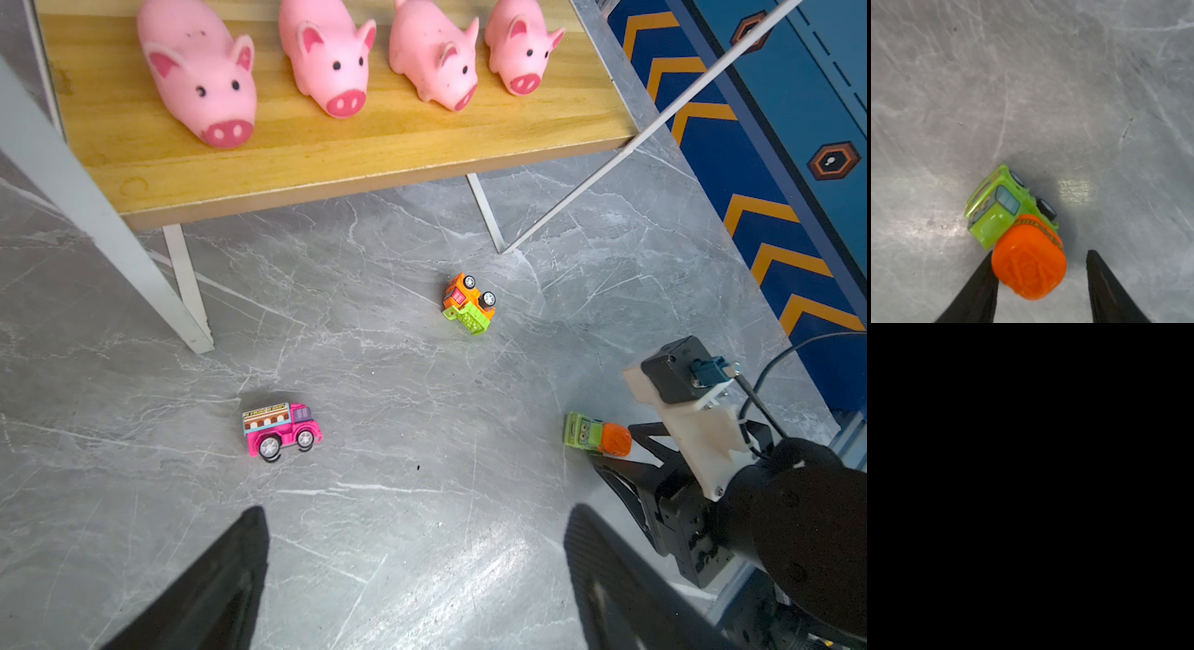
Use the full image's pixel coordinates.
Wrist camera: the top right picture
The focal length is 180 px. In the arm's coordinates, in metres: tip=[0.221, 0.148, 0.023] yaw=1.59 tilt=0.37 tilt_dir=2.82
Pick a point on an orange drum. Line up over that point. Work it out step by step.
Orange drum: at (1029, 262)
Going straight down, the gripper lands at: (1040, 259)
Gap right in the image ≈ -0.007 m
Gap up in the image ≈ 0.015 m
Image right, in the arm's axes = (cos(yaw), sin(yaw)) = (cos(1.59), sin(1.59)) = (-0.019, 1.000)
Image up, in the arm's axes = (-sin(yaw), cos(yaw)) = (-1.000, -0.019)
Move = gap right × image right + gap up × image up = -0.007 × (-0.019, 1.000) + 0.015 × (-1.000, -0.019) = (-0.015, -0.007) m
New position = tip + move = (0.221, 0.148) + (-0.015, -0.007) = (0.206, 0.141) m
Distance to move = √((-0.015)² + (-0.007)²) = 0.017 m
Lined up already (within 0.02 m)? 0.017 < 0.02, so yes
